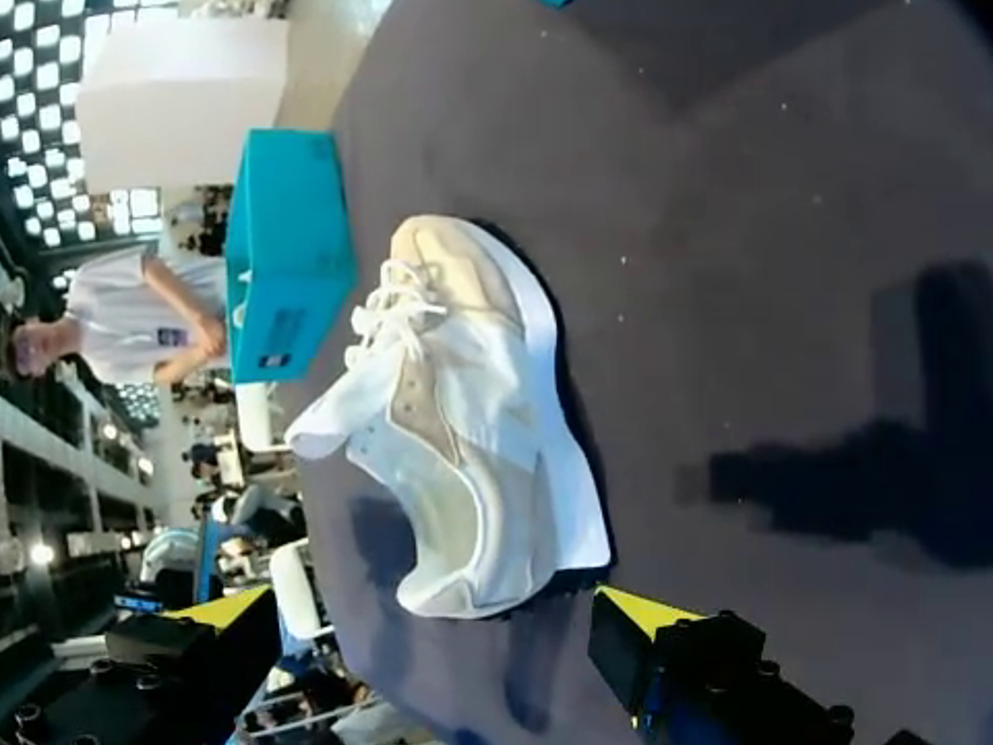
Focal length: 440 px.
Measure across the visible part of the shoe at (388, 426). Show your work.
Physical size ≈ 13.7 cm
Endpoints: (289, 443), (530, 404)
Apparent size = √((530 - 289)² + (443 - 404)²) = 244 px
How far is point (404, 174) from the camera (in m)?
0.395
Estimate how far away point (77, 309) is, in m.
0.961
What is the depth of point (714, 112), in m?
0.137
